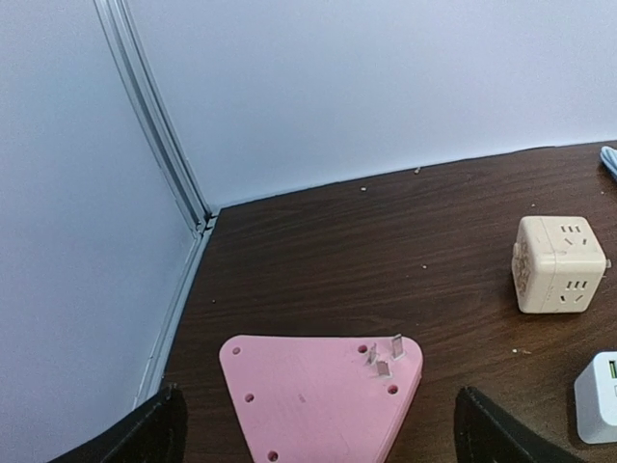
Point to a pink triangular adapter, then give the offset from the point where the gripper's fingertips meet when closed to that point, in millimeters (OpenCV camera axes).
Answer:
[308, 395], offset (-6, 37, 80)

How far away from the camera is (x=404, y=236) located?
0.312 m

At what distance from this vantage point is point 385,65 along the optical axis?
369 millimetres

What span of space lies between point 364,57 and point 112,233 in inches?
14.17

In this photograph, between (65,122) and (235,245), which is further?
(235,245)

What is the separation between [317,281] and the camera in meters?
0.293

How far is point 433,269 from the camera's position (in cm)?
27.0

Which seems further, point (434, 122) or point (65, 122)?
point (434, 122)

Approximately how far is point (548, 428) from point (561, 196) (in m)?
0.273

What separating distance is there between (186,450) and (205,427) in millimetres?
23

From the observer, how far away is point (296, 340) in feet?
0.683

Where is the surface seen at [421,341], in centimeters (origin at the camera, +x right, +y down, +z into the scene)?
(7.5, 7.3, 21.7)

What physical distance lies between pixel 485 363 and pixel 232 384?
16.9cm

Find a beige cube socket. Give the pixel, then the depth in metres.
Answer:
(562, 262), 0.170 metres

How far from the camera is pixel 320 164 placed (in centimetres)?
45.4

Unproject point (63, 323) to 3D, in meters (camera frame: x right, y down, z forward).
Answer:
(-0.198, 0.064, 0.194)

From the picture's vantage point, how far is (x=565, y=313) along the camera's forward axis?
19.6cm

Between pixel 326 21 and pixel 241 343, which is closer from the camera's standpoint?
pixel 241 343

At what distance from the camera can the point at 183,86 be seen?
0.380 m
